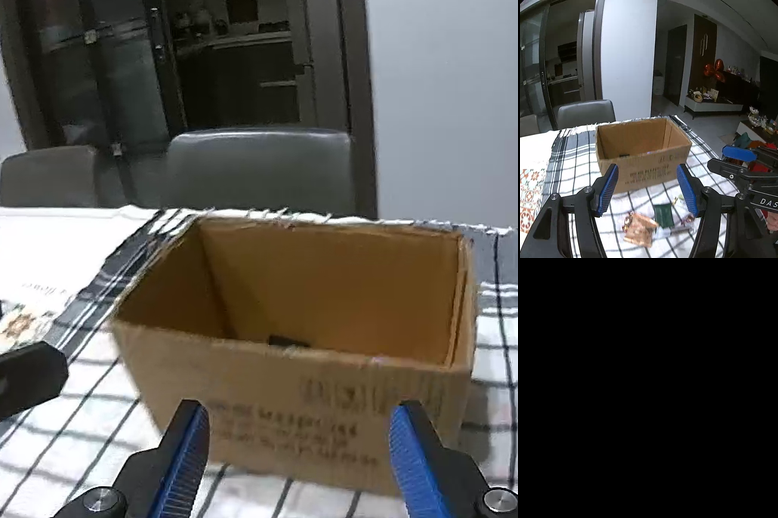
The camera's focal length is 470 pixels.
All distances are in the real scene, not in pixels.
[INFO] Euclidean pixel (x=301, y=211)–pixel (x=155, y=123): 48.2 inches
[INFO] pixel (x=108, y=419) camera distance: 16.5 inches
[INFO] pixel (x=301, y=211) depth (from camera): 29.4 inches
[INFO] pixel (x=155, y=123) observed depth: 69.8 inches
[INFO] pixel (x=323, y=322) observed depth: 16.3 inches
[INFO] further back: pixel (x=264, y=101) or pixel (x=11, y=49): pixel (x=264, y=101)
